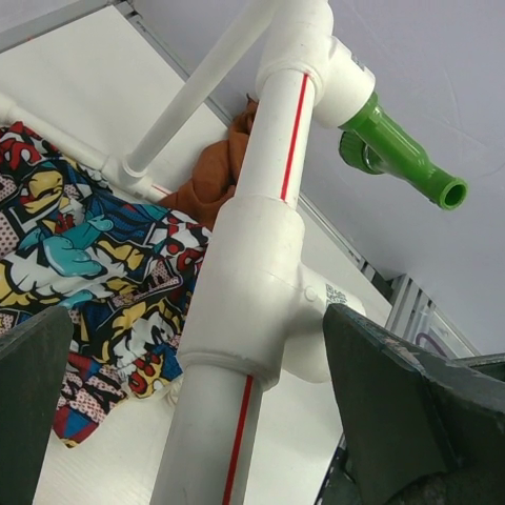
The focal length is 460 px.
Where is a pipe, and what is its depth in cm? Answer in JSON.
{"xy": [202, 473], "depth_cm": 11.9}
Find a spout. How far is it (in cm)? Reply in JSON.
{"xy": [379, 149], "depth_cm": 27.3}
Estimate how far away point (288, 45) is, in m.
0.22
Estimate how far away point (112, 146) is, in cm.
62.2
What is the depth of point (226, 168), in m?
0.68
